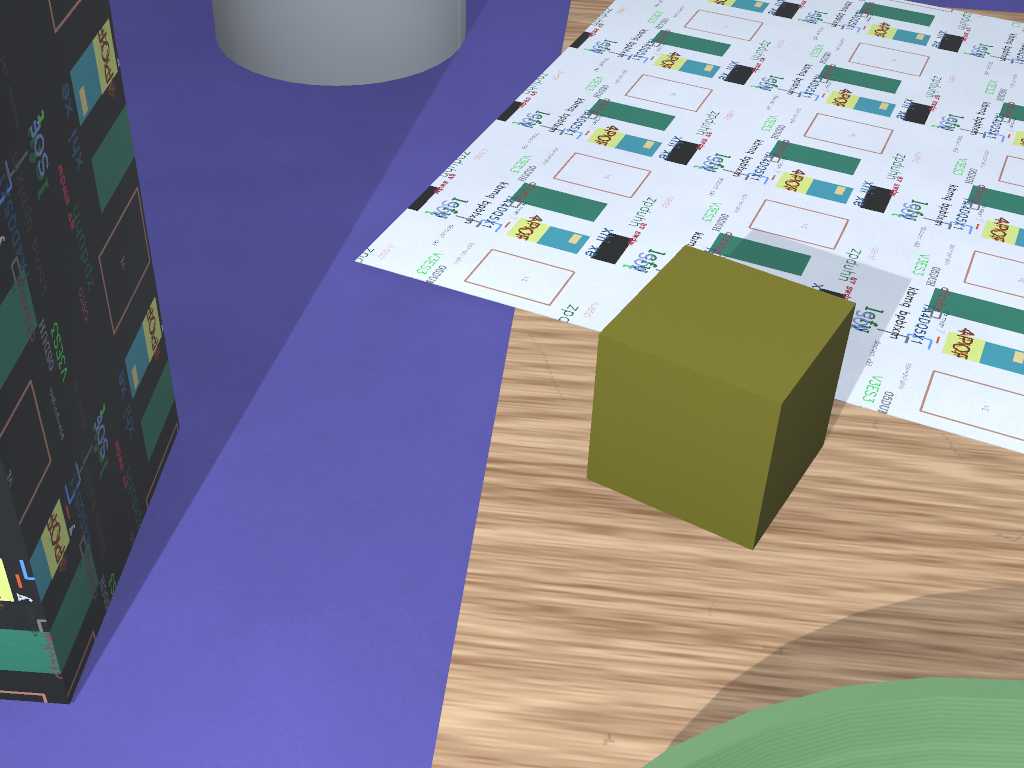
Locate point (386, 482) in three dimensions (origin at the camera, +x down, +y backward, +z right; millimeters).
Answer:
(18, -254, -24)

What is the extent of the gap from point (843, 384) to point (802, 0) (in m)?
0.20

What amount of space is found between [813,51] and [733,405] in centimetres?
21.1

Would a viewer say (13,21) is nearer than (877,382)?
Yes

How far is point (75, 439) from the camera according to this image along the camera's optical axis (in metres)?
0.21

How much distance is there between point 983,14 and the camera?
16.84 inches

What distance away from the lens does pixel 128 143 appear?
0.729ft

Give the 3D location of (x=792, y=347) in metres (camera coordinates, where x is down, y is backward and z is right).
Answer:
(-0.006, -0.232, 0.048)

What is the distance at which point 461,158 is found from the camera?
0.35 metres

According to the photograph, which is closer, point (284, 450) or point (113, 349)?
point (113, 349)

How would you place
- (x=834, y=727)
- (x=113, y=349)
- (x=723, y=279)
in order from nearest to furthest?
(x=834, y=727)
(x=113, y=349)
(x=723, y=279)

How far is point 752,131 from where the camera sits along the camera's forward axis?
0.36m

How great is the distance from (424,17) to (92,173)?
19.0 cm

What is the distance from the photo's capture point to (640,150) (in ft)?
1.16

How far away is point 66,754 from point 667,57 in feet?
0.88

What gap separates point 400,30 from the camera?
0.38 meters

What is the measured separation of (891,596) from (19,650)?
5.62 inches

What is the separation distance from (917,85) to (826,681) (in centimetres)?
22.4

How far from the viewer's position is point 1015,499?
0.25 metres

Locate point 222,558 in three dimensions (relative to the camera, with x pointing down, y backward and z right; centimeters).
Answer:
(3.1, -23.8, -5.1)

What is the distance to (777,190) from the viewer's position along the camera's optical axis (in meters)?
0.34

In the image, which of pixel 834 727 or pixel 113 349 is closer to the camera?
pixel 834 727

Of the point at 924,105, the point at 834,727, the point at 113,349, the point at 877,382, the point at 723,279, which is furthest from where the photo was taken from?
the point at 924,105
